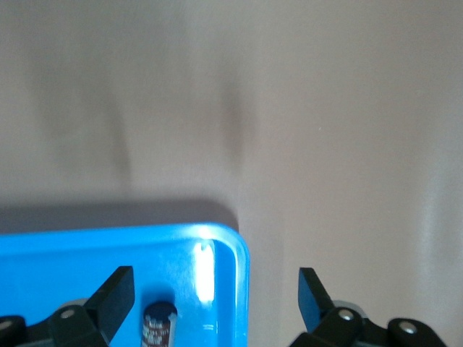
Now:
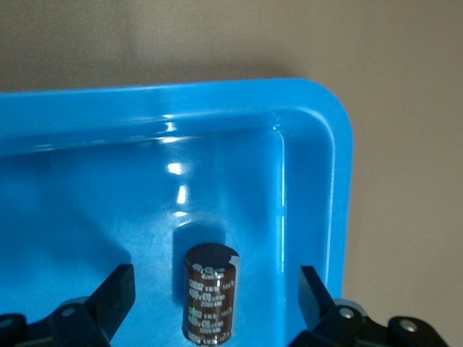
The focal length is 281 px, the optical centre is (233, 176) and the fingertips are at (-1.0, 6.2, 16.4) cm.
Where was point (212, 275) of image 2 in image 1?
[154, 324]
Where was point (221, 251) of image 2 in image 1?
[167, 308]
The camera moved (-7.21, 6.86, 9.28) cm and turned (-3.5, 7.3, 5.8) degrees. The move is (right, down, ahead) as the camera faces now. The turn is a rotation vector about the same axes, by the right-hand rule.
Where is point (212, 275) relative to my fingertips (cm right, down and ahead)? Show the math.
Same point in image 1: (154, 324)
Lens distortion: small
Corrected for the turn = (154, 324) rotated by (3.5, -7.3, -5.8) degrees = (132, 317)
Shift in x = 132 - 212 = -80 px
Pixels from centre = 132 - 233 = -101 px
Depth = (focal length * move right - pixels from centre * move ahead) / shift = (281 * (-7.21) - (-101) * 9.28) / (-80) = (-2026.01 - (-937.28)) / (-80) = -1088.73 / (-80) = 13.6 cm
Right of the camera = (x - centre x) * depth / focal length = (212 - 233) * 13.6 / 281 = -1.0 cm
Down from the camera = (y - centre y) * depth / focal length = (275 - 176) * 13.6 / 281 = 4.8 cm
From the fingertips = (right, down, depth) - fingertips = (-1.0, 4.8, 13.6) - (-1.0, 6.2, 16.4) = (0.0, -1.4, -2.8) cm
Between the fingers? maybe
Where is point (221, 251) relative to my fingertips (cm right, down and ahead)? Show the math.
Same point in image 1: (167, 308)
Lens distortion: small
Corrected for the turn = (167, 308) rotated by (3.5, -7.3, -5.8) degrees = (144, 300)
Shift in x = 144 - 221 = -77 px
Pixels from centre = 144 - 233 = -89 px
Depth = (focal length * move right - pixels from centre * move ahead) / shift = (281 * (-7.21) - (-89) * 9.28) / (-77) = (-2026.01 - (-825.92)) / (-77) = -1200.09 / (-77) = 15.6 cm
Right of the camera = (x - centre x) * depth / focal length = (221 - 233) * 15.6 / 281 = -0.7 cm
Down from the camera = (y - centre y) * depth / focal length = (251 - 176) * 15.6 / 281 = 4.2 cm
From the fingertips = (right, down, depth) - fingertips = (-0.7, 4.2, 15.6) - (-1.0, 6.2, 16.4) = (0.3, -2.0, -0.8) cm
Between the fingers? no
